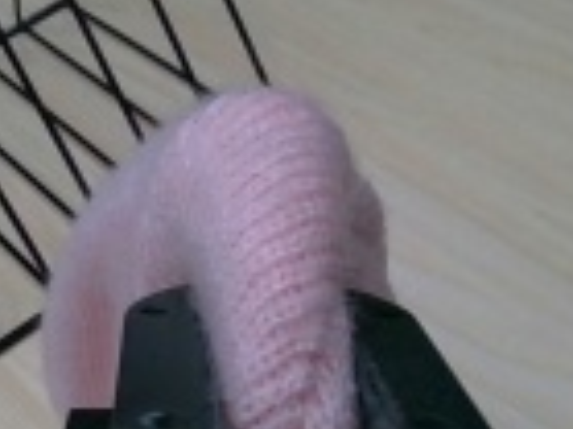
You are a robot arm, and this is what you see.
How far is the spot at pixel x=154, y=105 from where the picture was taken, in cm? 44.1 cm
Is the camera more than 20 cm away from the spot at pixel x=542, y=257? yes
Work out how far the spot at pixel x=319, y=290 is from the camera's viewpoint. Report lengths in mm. 92 mm
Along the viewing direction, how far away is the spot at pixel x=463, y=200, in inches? 15.0 in
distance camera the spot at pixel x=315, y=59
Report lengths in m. 0.457 m
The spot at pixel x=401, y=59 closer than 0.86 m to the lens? yes
